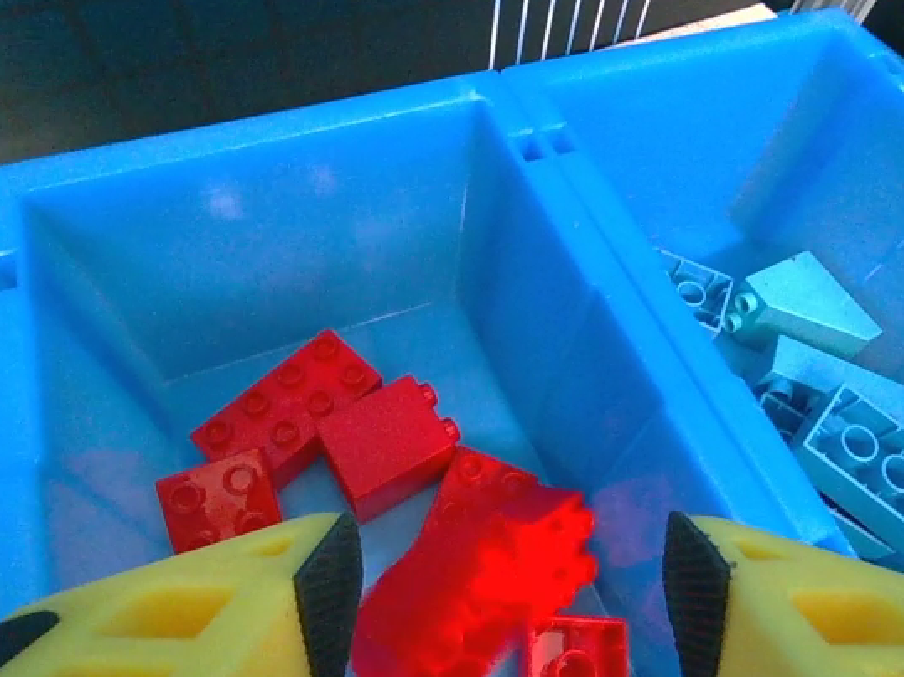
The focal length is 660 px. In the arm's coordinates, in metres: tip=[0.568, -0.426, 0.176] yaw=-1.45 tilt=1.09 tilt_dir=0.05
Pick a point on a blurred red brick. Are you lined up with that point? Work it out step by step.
Blurred red brick: at (473, 602)
Going straight down, the gripper lands at: (458, 654)
Error right in the picture: about 0.004 m
Error up in the picture: about 0.015 m
Picture right, in the arm's axes = (cos(yaw), sin(yaw)) = (cos(-1.45), sin(-1.45)) = (0.121, -0.993)
Picture up, in the arm's axes = (-sin(yaw), cos(yaw)) = (0.993, 0.121)
Move = error right * picture right + error up * picture up = 0.004 * (0.121, -0.993) + 0.015 * (0.993, 0.121) = (0.015, -0.002) m
Target = tip + move = (0.568, -0.426) + (0.015, -0.002) = (0.583, -0.428) m
Length of the move = sqrt(0.015^2 + (-0.002)^2) = 0.015 m
Lined up (within 0.02 m)? 0.015 < 0.02, so yes
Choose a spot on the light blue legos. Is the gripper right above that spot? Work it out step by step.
Light blue legos: at (883, 470)
Going straight down, the gripper lands at: (458, 654)
Error right in the picture: about 0.142 m
Error up in the picture: about 0.060 m
Picture right, in the arm's axes = (cos(yaw), sin(yaw)) = (cos(-1.45), sin(-1.45)) = (0.121, -0.993)
Picture up, in the arm's axes = (-sin(yaw), cos(yaw)) = (0.993, 0.121)
Move = error right * picture right + error up * picture up = 0.142 * (0.121, -0.993) + 0.060 * (0.993, 0.121) = (0.077, -0.134) m
Target = tip + move = (0.568, -0.426) + (0.077, -0.134) = (0.645, -0.560) m
Length of the move = sqrt(0.077^2 + (-0.134)^2) = 0.155 m
Lined up (within 0.02 m)? 0.155 >= 0.02, so no
